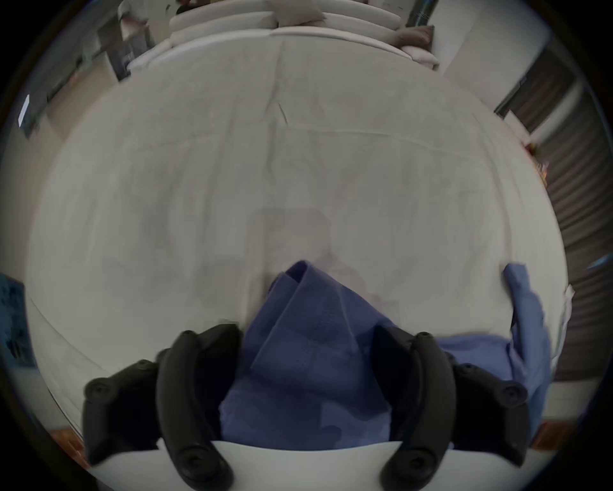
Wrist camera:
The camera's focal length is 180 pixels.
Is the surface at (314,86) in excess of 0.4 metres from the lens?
No
